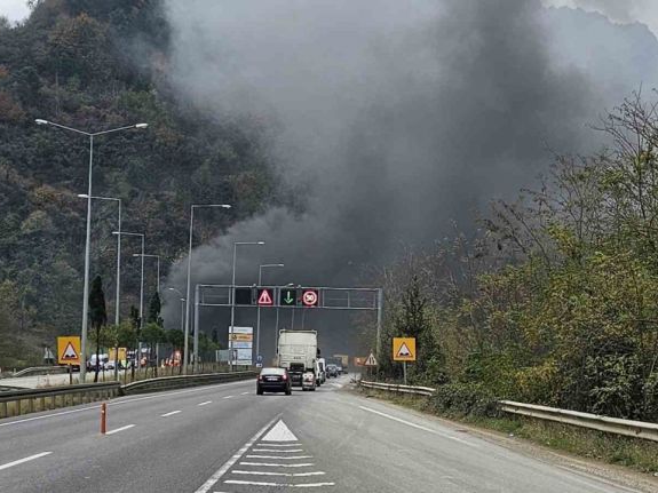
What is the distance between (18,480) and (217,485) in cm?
267

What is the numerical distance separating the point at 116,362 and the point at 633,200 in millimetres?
40658

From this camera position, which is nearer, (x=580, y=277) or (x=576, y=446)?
(x=576, y=446)

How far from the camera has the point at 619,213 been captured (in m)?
24.0

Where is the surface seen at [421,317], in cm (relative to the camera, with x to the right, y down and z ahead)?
(494, 378, 4837)

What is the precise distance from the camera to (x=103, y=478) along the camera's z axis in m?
12.3

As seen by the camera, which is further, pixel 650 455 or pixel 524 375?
pixel 524 375

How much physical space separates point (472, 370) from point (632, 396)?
462 inches

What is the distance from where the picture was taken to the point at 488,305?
116ft

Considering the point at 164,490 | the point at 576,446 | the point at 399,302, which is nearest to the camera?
the point at 164,490

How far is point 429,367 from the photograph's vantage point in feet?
152

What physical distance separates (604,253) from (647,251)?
121 centimetres

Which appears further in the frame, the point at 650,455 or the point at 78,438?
the point at 78,438

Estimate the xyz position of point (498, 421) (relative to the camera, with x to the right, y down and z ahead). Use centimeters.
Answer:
(483, 500, 2585)

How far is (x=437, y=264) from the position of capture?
54.2 metres

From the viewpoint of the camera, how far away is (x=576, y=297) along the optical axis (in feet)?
73.3

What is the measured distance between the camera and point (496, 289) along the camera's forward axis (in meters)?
34.6

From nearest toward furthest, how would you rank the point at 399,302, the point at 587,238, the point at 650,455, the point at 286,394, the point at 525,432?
the point at 650,455 → the point at 525,432 → the point at 587,238 → the point at 286,394 → the point at 399,302

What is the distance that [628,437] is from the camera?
16974mm

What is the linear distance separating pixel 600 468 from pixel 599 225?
39.6ft

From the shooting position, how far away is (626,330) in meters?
21.1

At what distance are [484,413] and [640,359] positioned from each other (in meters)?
7.69

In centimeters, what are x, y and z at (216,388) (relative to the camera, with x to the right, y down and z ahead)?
(-737, 934, 6002)
